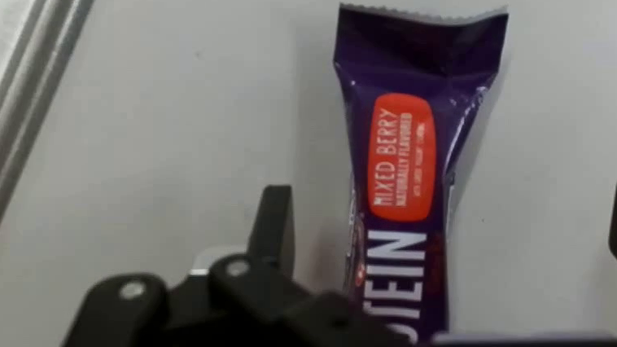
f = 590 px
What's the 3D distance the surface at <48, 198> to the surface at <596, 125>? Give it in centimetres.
17.8 cm
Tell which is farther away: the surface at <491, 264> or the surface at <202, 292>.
the surface at <491, 264>
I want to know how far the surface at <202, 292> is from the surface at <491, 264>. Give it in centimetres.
11.7 cm
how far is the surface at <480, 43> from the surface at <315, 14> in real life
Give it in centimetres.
5.1 cm
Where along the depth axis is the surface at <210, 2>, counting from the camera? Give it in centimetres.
18.0 cm
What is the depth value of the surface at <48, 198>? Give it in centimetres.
19.1 cm
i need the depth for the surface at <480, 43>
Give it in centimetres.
16.8 cm
